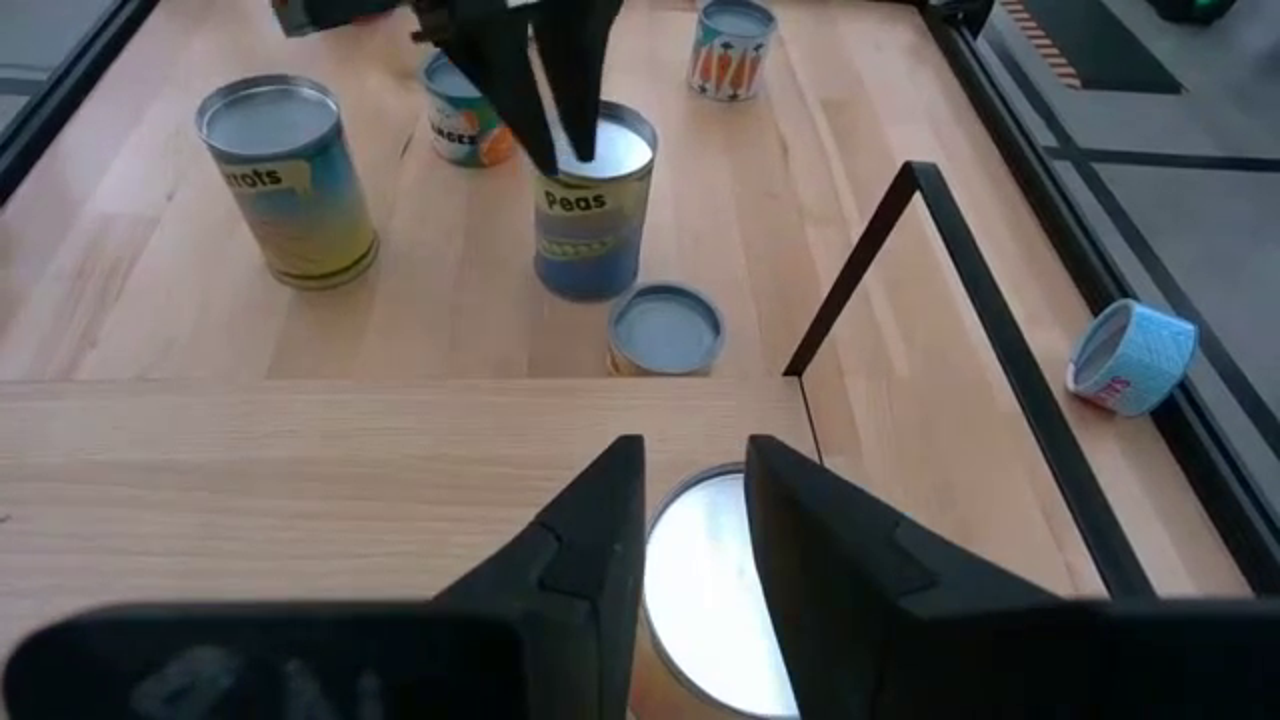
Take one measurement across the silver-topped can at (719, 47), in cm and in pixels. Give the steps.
Physical size: about 5.6 cm
Edges: (695, 43), (764, 55)
Size in pixels = sqrt((764 - 695)^2 + (55 - 43)^2) = 70 px
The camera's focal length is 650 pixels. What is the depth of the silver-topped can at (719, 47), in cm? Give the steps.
Depth = focal length * physical size / size in pixels = 650 * 5.6 / 70 = 52.0 cm
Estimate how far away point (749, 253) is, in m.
0.442
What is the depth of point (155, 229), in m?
0.400
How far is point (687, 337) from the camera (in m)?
0.365
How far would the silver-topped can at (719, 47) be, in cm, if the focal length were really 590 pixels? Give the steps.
Depth = focal length * physical size / size in pixels = 590 * 5.6 / 70 = 47.2 cm
